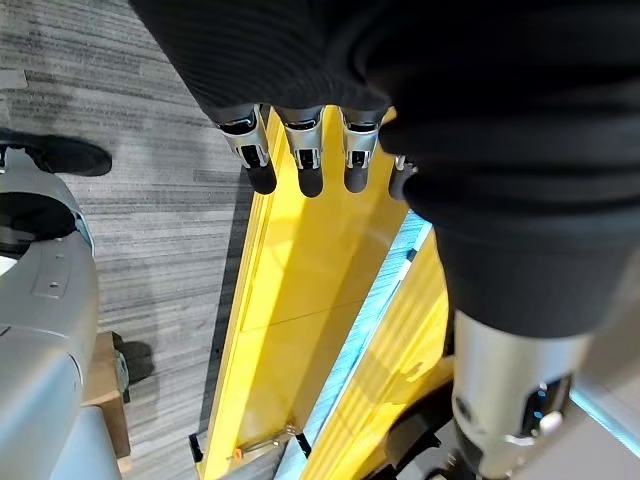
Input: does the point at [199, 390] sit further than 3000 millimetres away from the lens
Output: no
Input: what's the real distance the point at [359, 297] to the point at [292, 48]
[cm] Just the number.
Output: 106.0
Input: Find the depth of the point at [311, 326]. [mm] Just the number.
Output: 1041
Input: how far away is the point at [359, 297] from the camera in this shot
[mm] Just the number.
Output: 1105
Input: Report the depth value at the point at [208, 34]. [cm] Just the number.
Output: 6.6
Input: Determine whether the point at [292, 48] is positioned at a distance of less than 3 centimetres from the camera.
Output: no
